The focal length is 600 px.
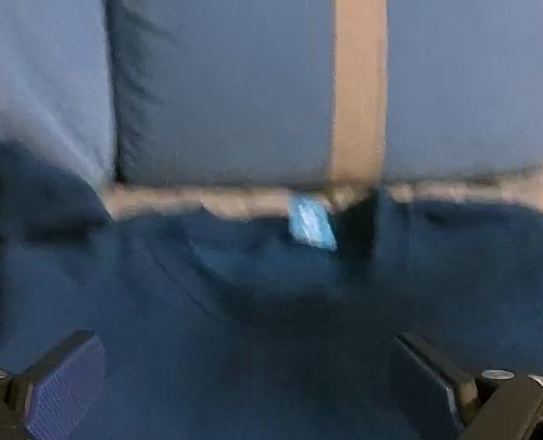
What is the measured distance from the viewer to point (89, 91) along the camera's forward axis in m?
0.414

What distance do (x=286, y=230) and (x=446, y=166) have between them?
170mm

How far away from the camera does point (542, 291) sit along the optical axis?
358 mm

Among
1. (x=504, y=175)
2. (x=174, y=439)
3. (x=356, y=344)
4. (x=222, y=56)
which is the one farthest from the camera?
(x=504, y=175)

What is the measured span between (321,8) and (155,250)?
0.713 ft

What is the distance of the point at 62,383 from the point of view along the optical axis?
0.109 m

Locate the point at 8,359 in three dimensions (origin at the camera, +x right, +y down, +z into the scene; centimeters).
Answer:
(-12.6, 6.8, 26.1)

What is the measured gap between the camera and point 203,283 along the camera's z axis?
0.346m

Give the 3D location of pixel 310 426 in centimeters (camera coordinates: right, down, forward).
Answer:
(1.9, 9.9, 27.1)

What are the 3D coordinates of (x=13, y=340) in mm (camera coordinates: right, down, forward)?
(-125, 59, 265)

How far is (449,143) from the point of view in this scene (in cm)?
47.8

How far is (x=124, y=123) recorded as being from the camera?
1.434ft

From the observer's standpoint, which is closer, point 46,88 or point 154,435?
point 154,435

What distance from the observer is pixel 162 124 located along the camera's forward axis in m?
0.434

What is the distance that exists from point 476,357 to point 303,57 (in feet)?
0.814

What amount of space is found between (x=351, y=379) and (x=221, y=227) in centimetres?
14.3

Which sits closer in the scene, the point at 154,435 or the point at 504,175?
the point at 154,435

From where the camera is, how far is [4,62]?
1.232ft

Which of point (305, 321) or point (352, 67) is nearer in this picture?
point (305, 321)

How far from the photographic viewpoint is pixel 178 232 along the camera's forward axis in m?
0.372

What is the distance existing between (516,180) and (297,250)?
9.45 inches

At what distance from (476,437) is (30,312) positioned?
0.806ft

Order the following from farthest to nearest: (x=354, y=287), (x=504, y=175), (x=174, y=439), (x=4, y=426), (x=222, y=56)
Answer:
1. (x=504, y=175)
2. (x=222, y=56)
3. (x=354, y=287)
4. (x=174, y=439)
5. (x=4, y=426)
